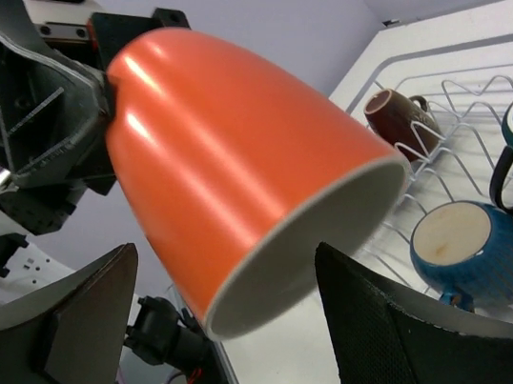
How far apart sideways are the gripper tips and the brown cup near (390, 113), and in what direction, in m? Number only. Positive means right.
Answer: +0.198
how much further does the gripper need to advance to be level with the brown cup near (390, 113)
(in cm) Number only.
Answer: 28.5
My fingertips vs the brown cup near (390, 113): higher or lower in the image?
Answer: lower
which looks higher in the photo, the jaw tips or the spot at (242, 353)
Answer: the jaw tips
